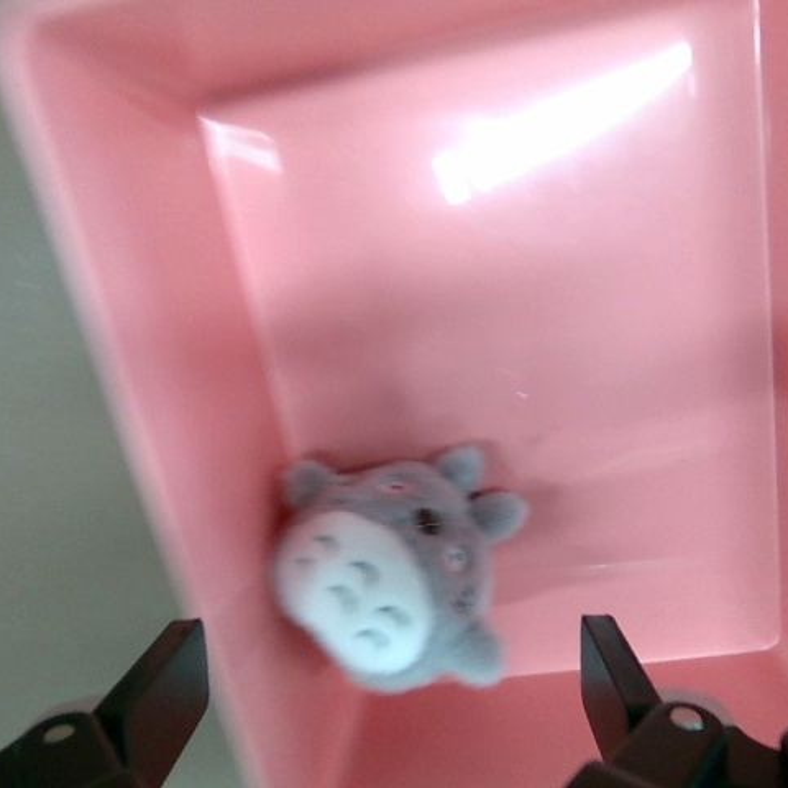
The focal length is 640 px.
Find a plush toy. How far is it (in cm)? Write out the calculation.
Position in the image: (383, 557)
Opposite edges: (394, 463), (411, 688)
Size in pixels = √((411 - 394)² + (688 - 463)²) = 226 px
Actual size ≈ 9.1 cm
Depth = focal length × actual size / size in pixels = 640 × 9.1 / 226 = 25.8 cm
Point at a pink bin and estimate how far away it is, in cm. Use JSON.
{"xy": [626, 245], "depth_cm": 26.1}
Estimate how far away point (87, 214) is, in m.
0.19
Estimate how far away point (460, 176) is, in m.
0.26
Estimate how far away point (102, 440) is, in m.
0.31
